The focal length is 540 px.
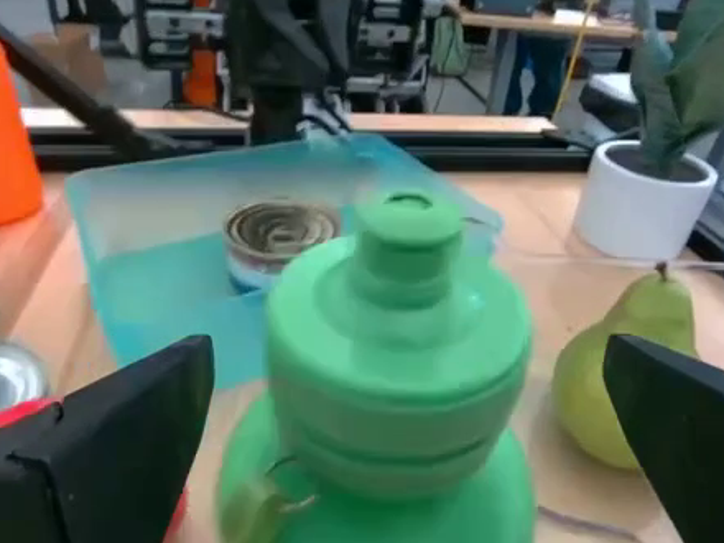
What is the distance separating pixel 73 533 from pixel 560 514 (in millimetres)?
245

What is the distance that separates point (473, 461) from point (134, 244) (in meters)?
0.378

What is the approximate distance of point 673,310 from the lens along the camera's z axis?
24.7 cm

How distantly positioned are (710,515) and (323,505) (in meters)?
0.063

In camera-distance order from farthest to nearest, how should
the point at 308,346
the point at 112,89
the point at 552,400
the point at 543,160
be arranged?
1. the point at 112,89
2. the point at 543,160
3. the point at 552,400
4. the point at 308,346

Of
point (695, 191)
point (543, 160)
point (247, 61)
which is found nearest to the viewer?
point (247, 61)

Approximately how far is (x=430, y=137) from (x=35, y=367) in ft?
1.516

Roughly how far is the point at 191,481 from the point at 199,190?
23.3 centimetres

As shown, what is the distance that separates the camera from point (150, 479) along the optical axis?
81mm

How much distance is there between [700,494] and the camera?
81mm

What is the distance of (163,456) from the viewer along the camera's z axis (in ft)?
0.279

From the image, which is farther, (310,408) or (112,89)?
(112,89)

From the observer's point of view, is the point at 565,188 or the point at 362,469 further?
the point at 565,188

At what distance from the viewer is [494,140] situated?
0.611 meters

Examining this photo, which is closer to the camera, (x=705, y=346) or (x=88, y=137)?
(x=705, y=346)

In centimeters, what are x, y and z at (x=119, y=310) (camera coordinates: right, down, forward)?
(-16.2, 2.6, 35.2)

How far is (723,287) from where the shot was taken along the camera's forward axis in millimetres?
429

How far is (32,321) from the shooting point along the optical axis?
13.23 inches

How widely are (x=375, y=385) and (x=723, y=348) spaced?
1.251ft

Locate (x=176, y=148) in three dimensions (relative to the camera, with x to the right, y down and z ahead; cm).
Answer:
(-18.1, -12.0, 51.6)

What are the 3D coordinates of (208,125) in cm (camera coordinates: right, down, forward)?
(-17.7, -16.7, 60.6)

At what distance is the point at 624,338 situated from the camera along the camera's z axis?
4.01 inches

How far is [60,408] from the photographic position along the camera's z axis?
0.072m
